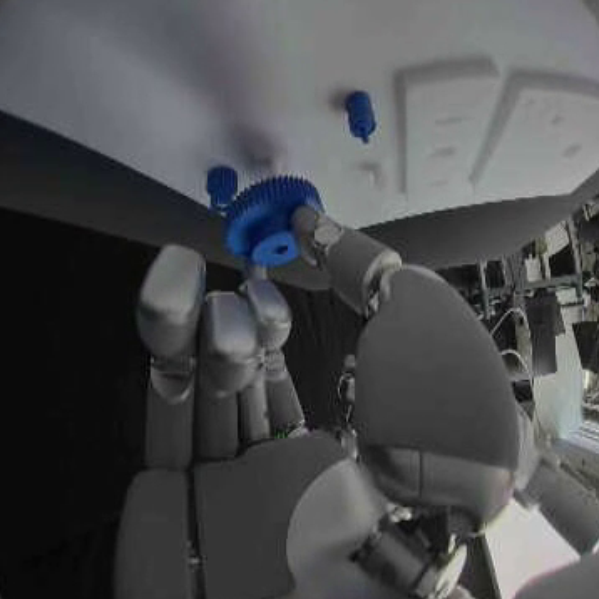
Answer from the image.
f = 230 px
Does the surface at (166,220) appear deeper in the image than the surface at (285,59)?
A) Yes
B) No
A) Yes
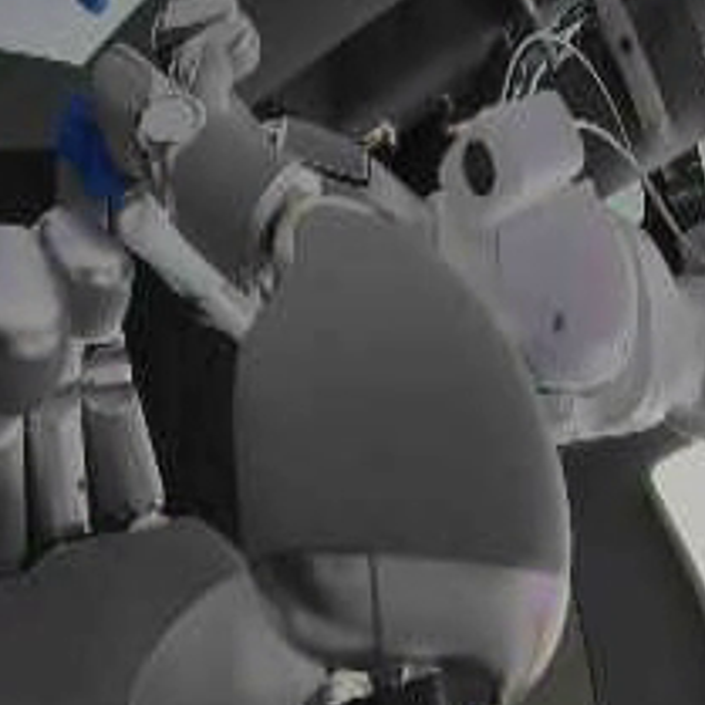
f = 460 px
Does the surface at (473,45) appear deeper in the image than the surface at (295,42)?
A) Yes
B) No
A) Yes
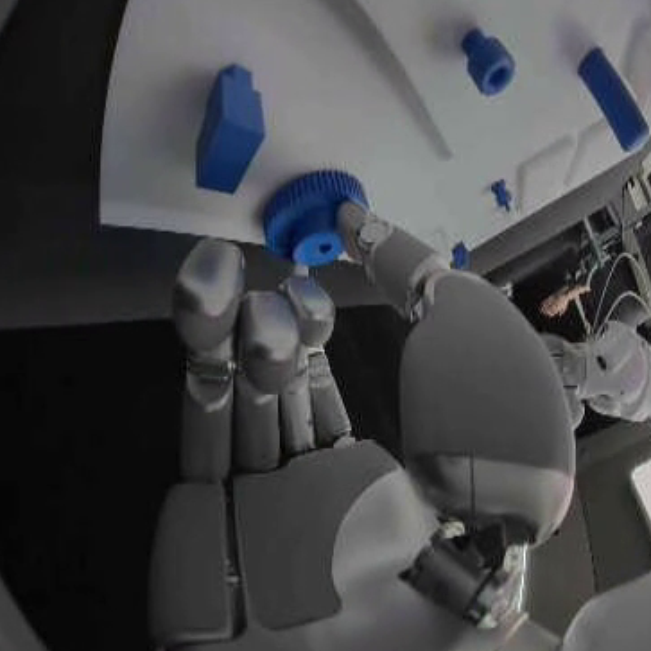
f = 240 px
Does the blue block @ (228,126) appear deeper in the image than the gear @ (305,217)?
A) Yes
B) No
B) No
